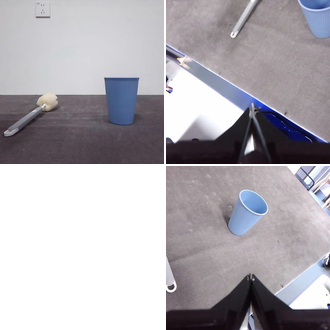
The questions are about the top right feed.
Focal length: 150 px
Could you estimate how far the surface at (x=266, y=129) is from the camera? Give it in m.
0.092 m
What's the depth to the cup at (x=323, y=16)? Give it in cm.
25.9 cm
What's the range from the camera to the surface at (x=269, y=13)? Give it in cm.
42.0 cm
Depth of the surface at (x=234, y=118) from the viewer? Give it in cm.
39.0 cm
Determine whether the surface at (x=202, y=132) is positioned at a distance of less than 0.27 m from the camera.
No
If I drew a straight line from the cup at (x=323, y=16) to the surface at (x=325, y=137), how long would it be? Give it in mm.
217 mm
